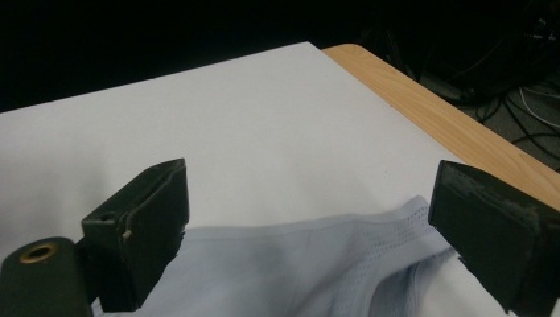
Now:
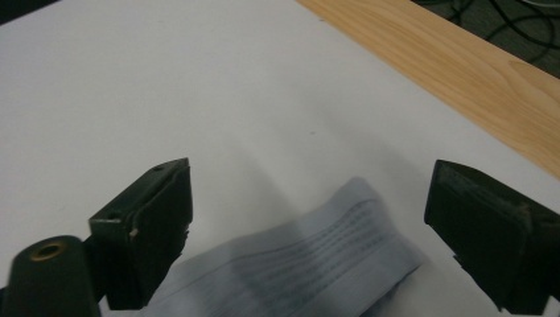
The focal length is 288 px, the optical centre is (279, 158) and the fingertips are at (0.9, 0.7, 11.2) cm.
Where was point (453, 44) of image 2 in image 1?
[480, 137]
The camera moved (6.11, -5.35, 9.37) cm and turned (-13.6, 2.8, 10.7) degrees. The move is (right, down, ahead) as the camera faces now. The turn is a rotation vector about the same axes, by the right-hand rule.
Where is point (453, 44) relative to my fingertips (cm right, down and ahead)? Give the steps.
Match in image 1: (480, 137)
Lens distortion: small
With the camera's turn undone = (480, 137) rotated by (13.6, -2.8, -10.7) degrees = (457, 30)
Disparity in y = 30 − 44 = -14 px
Pixels from centre = 30 − 158 = -128 px
Depth = (focal length × move down − pixels from centre × move ahead) / disparity = (288 × (-5.35) − (-128) × 9.37) / (-14) = (-1540.8 − (-1199.36)) / (-14) = -341.44 / (-14) = 24.4 cm
Right of the camera = (x − centre x) × depth / focal length = (453 − 279) × 24.4 / 288 = 14.7 cm
Down from the camera = (y − centre y) × depth / focal length = (44 − 158) × 24.4 / 288 = -9.7 cm
Offset = (right, down, depth) − fingertips = (14.7, -9.7, 24.4) − (0.9, 0.7, 11.2) = (13.8, -10.4, 13.2) cm
Between the fingers? no
